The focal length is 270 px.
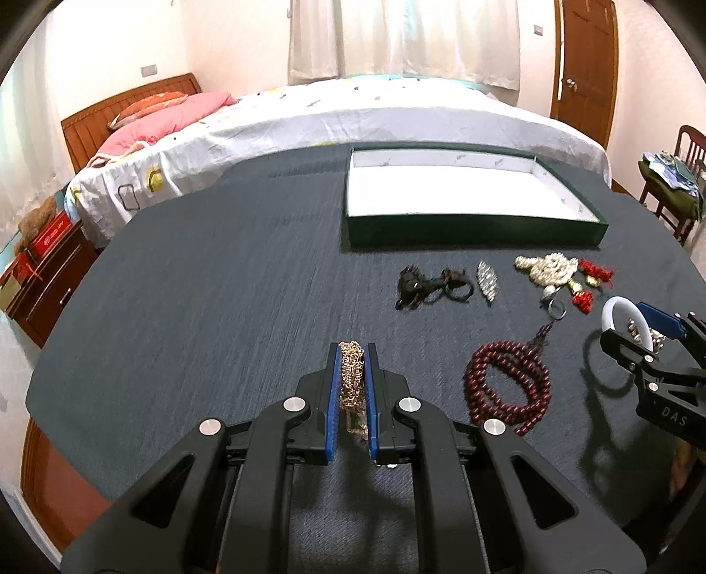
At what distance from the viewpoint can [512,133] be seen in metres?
0.506

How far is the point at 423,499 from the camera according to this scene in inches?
1.70

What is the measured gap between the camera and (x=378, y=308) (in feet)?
0.686

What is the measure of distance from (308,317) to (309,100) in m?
0.835

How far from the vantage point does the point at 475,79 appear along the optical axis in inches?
53.28

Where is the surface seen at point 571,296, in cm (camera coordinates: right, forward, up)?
(20.6, 19.7, -1.0)

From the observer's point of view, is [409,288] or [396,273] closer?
[409,288]

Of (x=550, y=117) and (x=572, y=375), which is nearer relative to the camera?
(x=572, y=375)

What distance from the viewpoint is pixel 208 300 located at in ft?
0.750

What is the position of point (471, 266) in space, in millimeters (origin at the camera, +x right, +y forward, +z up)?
(108, 233, 17)

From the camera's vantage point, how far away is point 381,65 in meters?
1.387

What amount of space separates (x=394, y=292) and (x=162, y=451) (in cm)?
22.1

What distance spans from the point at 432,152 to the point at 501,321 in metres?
0.304

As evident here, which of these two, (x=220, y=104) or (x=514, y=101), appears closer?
(x=220, y=104)

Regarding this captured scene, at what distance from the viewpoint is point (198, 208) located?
1.206 feet

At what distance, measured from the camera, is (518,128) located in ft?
1.633

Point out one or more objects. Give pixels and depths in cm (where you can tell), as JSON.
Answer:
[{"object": "bangle", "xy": [608, 315]}, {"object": "bunched gold chain", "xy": [352, 375]}, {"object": "bed", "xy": [353, 115], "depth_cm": 54.3}]

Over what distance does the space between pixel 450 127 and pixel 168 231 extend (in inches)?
23.97
